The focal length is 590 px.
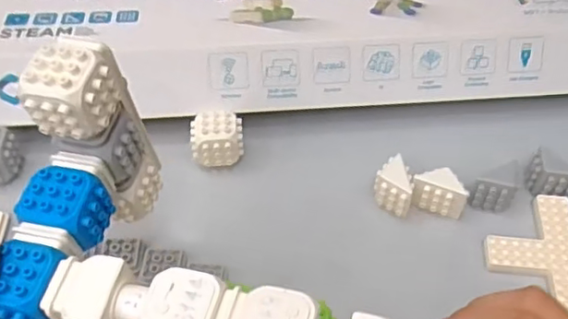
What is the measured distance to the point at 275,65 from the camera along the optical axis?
0.443 meters

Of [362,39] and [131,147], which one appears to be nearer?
[131,147]

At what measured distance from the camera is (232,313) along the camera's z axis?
9.36 inches

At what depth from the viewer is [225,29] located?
454 millimetres

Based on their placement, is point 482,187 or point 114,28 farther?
point 114,28

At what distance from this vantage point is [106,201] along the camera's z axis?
28.8 cm

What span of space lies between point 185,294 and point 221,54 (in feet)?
0.767

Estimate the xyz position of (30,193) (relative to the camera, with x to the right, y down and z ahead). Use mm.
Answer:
(-115, 15, 272)

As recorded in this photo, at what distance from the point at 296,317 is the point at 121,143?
5.06 inches

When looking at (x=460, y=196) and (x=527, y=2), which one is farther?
(x=527, y=2)

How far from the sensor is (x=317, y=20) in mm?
460

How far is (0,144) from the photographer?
422mm

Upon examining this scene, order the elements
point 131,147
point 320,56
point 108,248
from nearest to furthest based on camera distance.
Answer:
point 131,147, point 108,248, point 320,56

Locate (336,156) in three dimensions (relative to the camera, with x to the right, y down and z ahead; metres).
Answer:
(0.040, -0.002, 0.449)

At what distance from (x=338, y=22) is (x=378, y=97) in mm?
65

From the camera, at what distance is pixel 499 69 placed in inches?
17.91

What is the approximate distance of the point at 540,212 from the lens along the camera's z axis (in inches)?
16.09

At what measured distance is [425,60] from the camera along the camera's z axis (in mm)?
450

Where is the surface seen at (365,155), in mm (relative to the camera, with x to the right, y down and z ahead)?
(62, -3, 448)

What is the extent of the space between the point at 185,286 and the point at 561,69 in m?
0.356

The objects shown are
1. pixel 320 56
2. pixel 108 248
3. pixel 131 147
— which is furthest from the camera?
pixel 320 56

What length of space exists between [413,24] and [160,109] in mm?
204
